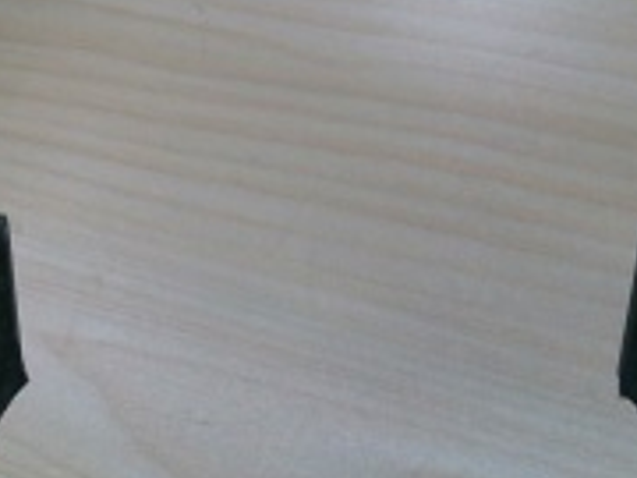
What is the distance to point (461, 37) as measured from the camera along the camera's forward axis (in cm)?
21.3

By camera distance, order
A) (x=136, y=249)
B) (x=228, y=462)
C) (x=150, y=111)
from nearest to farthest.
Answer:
1. (x=228, y=462)
2. (x=136, y=249)
3. (x=150, y=111)

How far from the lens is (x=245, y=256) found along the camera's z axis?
0.183m

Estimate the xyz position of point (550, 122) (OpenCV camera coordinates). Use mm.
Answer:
(58, -30, 198)

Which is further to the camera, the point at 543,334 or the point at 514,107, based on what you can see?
the point at 514,107

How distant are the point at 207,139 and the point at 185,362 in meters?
0.061

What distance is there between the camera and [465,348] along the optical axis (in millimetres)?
170

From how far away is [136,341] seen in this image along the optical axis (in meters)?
0.174

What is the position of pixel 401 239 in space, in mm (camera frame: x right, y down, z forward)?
(19, 0, 184)

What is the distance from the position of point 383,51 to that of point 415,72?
1.1cm

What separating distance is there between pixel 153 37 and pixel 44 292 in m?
0.084

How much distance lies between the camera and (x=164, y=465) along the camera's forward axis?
0.525 ft

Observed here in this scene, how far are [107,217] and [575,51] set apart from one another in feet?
0.428

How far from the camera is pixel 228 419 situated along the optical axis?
164 millimetres

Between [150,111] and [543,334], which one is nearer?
[543,334]

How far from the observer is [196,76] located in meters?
0.211

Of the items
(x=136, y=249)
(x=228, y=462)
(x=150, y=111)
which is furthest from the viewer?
(x=150, y=111)

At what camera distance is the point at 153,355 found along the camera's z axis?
17.2cm

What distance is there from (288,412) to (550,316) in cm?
6.1

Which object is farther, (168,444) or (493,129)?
(493,129)

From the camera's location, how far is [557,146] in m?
0.194

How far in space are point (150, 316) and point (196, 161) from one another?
1.73 inches

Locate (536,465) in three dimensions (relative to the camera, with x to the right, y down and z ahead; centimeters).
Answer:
(4.2, 4.5, 15.8)
